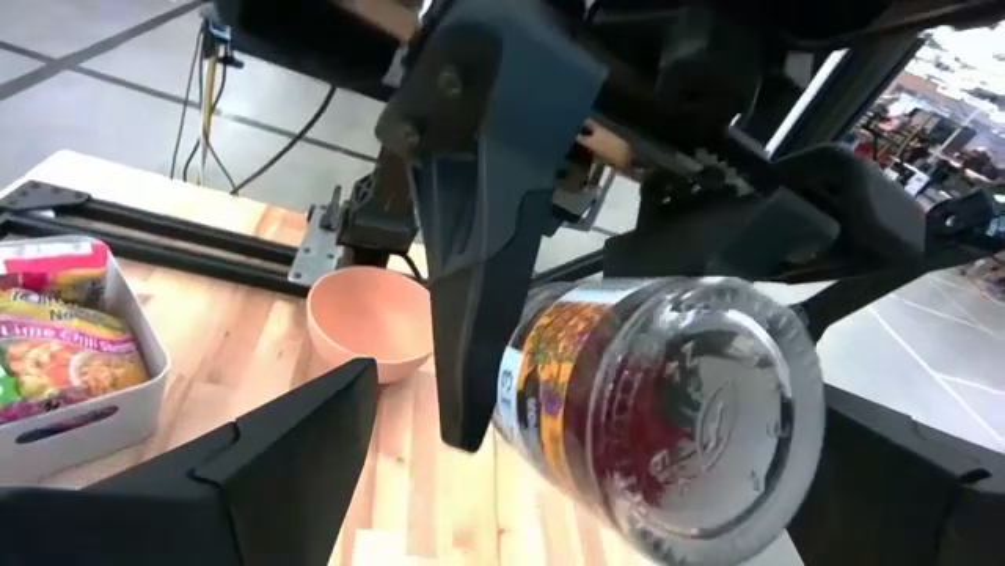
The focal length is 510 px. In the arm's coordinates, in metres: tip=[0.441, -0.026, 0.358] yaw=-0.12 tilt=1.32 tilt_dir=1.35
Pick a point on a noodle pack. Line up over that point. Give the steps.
Noodle pack: at (58, 329)
Where the gripper would land: below the picture
Offset right in the picture ≈ -0.265 m
Offset up in the picture ≈ 0.207 m
Picture right, in the arm's axes = (cos(yaw), sin(yaw)) = (cos(-0.12), sin(-0.12)) = (0.993, -0.120)
Picture up, in the arm's axes = (-sin(yaw), cos(yaw)) = (0.120, 0.993)
Move = offset right · picture right + offset up · picture up = -0.265 · (0.993, -0.120) + 0.207 · (0.120, 0.993) = (-0.238, 0.237) m
Target = tip + move = (0.441, -0.026) + (-0.238, 0.237) = (0.203, 0.211) m
Distance to move = √((-0.238)² + 0.237²) = 0.336 m
Lined up before the move (within 0.02 m)? 0.336 ≥ 0.02, so no
